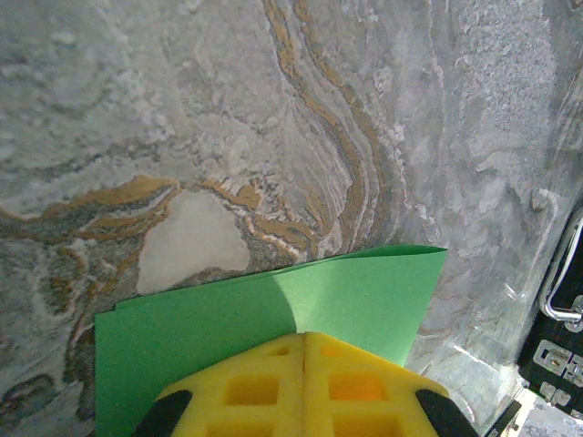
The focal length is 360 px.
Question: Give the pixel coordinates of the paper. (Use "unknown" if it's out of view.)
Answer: (364, 296)

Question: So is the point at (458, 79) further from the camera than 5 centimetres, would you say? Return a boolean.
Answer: true

